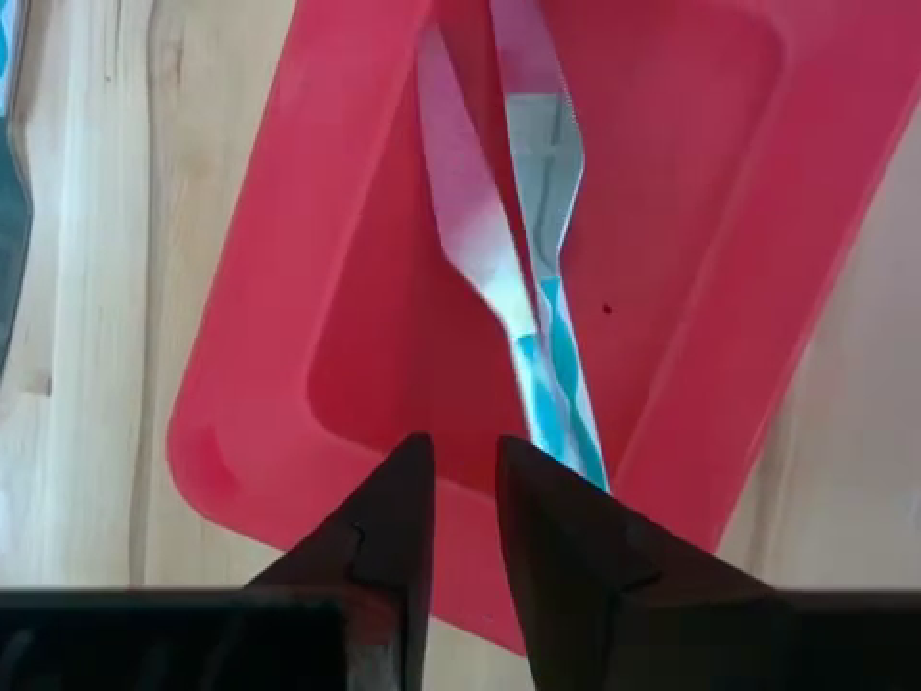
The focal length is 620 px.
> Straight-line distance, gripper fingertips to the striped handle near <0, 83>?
about 223 millimeters
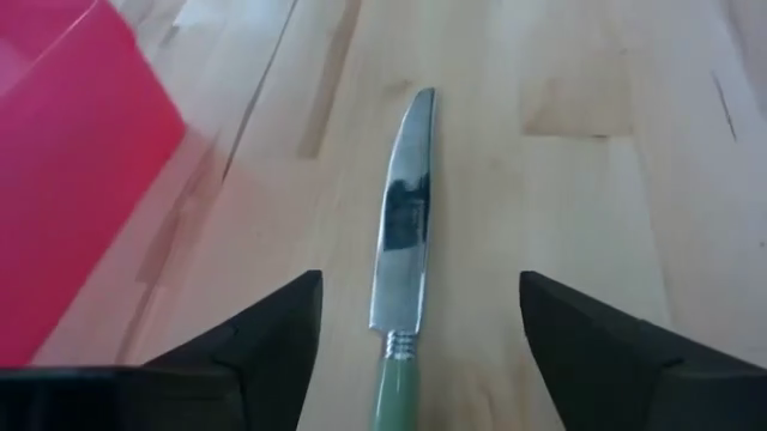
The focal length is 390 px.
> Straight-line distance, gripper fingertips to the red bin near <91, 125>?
about 143 millimeters
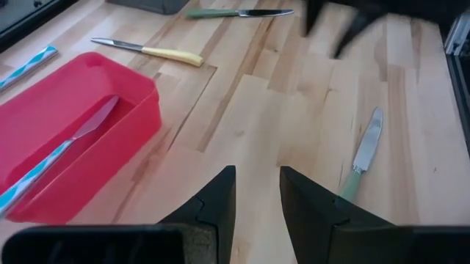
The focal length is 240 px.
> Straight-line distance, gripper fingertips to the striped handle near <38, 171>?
about 221 millimeters
